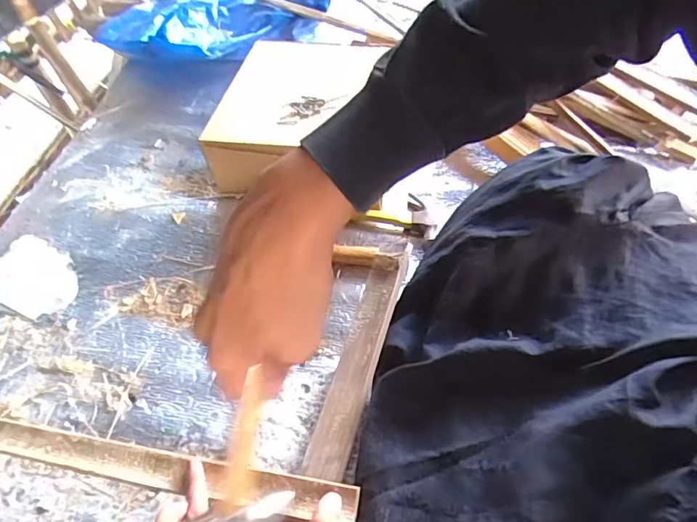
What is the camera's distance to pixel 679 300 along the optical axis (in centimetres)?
42.0

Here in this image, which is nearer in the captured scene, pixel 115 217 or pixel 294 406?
pixel 294 406

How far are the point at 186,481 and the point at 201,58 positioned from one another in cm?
71.2

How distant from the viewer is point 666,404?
0.37 metres

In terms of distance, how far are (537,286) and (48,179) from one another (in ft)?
2.54

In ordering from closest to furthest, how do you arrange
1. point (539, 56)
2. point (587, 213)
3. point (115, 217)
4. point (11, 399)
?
point (539, 56)
point (587, 213)
point (11, 399)
point (115, 217)

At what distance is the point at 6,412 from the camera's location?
1.951 ft

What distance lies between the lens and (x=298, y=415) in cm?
48.0

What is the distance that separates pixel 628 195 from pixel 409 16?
2.266 ft

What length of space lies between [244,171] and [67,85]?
1.18 metres

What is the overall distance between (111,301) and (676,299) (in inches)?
24.97

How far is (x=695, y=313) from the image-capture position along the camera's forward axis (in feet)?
1.33

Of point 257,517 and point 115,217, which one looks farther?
point 115,217

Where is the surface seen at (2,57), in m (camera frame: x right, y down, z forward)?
(-0.901, -0.531, 1.366)

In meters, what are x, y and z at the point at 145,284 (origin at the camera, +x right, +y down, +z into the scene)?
(-0.270, 0.031, 0.699)

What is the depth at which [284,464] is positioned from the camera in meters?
0.45

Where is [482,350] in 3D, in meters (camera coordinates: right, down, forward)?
(0.111, 0.074, 0.434)

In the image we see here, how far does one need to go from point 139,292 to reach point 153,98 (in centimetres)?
40.3

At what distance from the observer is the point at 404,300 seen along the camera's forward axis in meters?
0.53

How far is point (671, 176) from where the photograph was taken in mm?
706

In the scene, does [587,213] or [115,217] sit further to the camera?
[115,217]

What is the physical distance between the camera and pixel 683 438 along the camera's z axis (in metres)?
0.35

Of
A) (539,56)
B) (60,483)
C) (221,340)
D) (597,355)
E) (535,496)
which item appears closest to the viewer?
(539,56)
